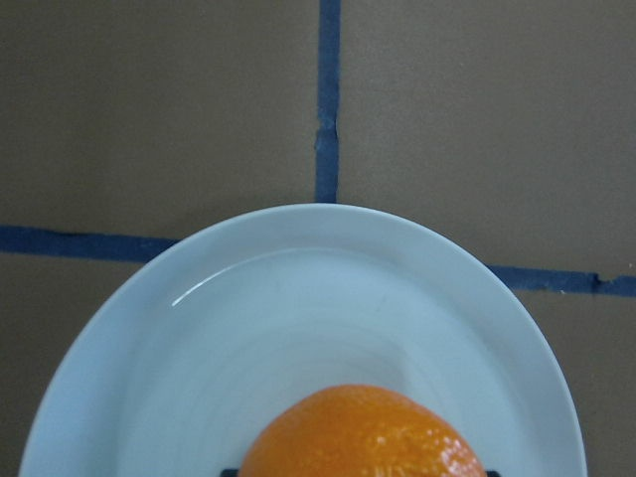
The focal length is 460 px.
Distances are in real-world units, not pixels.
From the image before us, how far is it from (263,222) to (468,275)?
8.0cm

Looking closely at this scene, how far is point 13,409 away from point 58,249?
5.4cm

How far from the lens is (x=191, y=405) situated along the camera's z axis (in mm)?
158

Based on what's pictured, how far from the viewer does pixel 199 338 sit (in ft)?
0.53

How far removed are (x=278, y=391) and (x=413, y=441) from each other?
2.06 inches

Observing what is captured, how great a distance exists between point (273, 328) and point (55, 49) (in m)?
0.14

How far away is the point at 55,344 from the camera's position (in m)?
0.16

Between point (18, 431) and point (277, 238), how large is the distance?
0.11 meters

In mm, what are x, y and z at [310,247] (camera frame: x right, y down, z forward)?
(-3, 4, 173)

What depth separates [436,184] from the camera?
0.20m

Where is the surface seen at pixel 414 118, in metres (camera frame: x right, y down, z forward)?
(0.043, -0.053, 0.205)

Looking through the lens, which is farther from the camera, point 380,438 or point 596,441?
point 596,441

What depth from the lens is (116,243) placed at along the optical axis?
0.552 ft

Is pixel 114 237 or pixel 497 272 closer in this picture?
pixel 114 237

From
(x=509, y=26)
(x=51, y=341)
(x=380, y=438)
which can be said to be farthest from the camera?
(x=509, y=26)

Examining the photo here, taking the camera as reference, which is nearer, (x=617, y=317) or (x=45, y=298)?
(x=45, y=298)

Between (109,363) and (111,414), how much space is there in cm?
1.7

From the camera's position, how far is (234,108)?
0.620 ft

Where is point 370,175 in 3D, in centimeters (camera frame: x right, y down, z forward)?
(2.2, -2.6, 19.5)

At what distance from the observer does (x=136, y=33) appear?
0.19m

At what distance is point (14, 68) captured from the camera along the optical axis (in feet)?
0.57

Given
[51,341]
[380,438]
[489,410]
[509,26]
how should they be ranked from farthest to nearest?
[509,26]
[489,410]
[51,341]
[380,438]

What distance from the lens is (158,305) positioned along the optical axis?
15.6 cm
